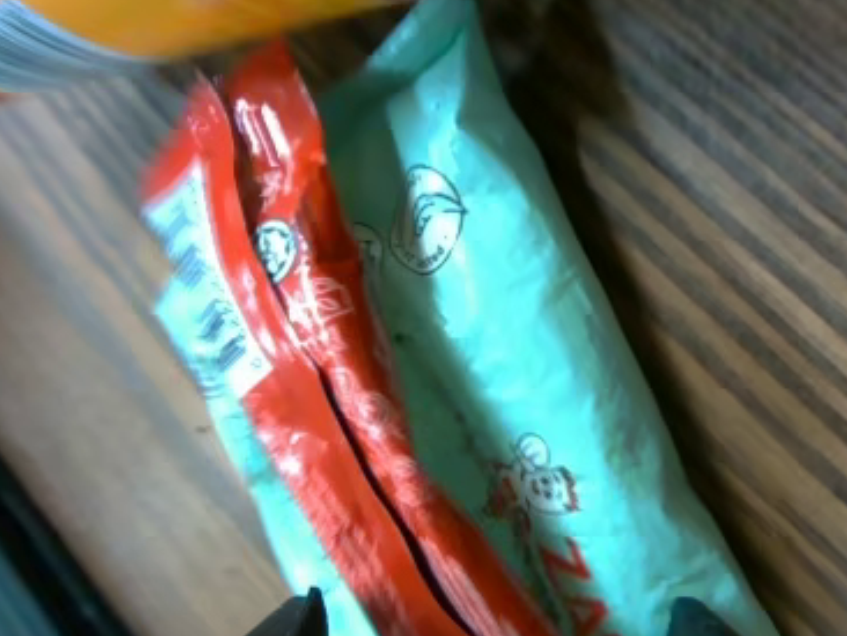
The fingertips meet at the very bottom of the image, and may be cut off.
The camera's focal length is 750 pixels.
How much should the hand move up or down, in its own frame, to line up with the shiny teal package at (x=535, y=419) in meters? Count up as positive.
0.025
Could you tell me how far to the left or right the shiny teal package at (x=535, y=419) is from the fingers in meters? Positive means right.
0.005
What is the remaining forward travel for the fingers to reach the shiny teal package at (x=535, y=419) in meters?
0.012
